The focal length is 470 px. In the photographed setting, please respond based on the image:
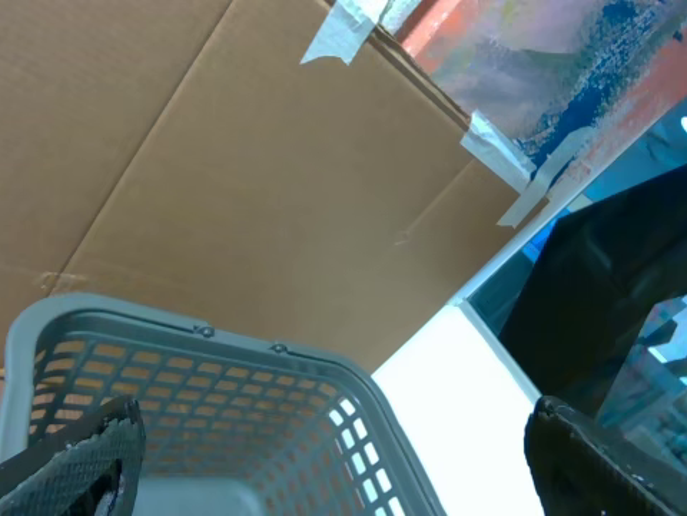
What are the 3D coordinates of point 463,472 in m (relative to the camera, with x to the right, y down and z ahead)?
(0.195, 0.351, 0.762)

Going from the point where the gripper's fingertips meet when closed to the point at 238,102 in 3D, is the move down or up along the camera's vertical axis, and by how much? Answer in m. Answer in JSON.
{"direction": "up", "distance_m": 0.187}

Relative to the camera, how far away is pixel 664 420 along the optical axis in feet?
2.086

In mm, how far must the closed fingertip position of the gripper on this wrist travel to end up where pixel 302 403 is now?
534

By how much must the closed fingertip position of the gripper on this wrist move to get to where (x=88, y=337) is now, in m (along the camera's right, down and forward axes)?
(-0.217, 0.035, 0.297)

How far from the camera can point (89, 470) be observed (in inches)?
3.09

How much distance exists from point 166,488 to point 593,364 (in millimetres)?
626

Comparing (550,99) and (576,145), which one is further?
(576,145)

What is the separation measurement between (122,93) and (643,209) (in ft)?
2.447

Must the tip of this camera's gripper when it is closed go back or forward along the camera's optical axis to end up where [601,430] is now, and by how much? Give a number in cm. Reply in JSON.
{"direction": "back", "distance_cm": 1.7}

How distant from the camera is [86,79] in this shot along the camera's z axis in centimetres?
39.1

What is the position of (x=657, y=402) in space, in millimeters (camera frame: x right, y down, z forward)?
(434, 199, 646)

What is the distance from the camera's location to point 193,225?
0.529m

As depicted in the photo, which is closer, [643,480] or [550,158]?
[643,480]

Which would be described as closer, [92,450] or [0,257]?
[92,450]

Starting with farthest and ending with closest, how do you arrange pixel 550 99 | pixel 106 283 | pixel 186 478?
pixel 550 99 → pixel 186 478 → pixel 106 283

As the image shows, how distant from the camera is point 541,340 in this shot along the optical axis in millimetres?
771

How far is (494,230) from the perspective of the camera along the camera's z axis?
2.513 ft

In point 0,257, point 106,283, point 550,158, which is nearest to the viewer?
point 0,257

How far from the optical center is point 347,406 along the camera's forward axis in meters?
0.605

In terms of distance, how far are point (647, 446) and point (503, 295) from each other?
0.304 metres

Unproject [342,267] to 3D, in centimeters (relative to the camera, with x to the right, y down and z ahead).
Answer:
(-0.2, 1.4, 67.9)

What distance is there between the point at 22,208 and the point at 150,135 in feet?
0.470

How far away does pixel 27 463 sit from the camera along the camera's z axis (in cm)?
6.6

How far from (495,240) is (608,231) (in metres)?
0.177

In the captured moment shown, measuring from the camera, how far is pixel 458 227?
72.6cm

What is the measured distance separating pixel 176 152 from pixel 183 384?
24.2 cm
